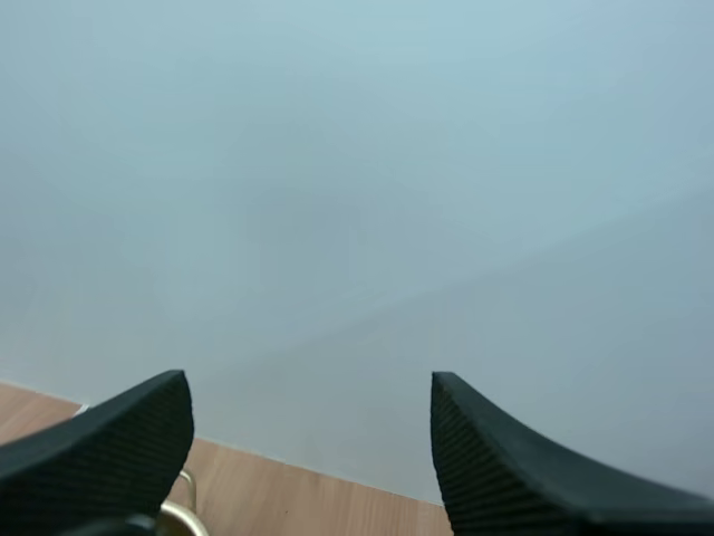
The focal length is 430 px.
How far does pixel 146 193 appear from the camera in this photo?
39.0cm

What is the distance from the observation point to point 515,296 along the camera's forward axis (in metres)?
0.361

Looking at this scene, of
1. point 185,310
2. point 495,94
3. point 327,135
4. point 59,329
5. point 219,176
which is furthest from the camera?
point 59,329

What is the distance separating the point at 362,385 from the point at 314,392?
0.059 metres

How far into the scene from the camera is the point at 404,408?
0.459 meters

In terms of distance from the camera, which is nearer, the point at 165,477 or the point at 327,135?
the point at 165,477

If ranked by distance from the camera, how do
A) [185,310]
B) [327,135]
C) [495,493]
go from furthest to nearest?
[185,310] > [327,135] > [495,493]

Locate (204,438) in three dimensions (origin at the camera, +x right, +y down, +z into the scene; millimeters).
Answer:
(-208, 222, 576)

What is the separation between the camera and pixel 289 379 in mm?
478

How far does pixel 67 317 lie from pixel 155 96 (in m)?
0.321

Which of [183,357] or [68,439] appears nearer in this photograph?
[68,439]

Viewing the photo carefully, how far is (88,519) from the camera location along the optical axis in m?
0.074

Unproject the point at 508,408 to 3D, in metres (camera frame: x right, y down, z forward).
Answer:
(0.147, 0.134, 0.427)

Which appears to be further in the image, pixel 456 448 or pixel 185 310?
pixel 185 310

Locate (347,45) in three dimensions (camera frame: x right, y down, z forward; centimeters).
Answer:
(-0.8, -15.2, 28.8)

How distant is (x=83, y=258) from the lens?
1.489 ft

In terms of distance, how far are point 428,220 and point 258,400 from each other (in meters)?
0.307

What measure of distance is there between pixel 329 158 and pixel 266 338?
0.212 m

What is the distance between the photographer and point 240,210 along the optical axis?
0.378 m

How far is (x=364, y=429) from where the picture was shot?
0.492 metres

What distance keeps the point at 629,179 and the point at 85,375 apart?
25.34 inches

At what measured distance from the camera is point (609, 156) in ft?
0.949

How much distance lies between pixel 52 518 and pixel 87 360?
1.875 ft
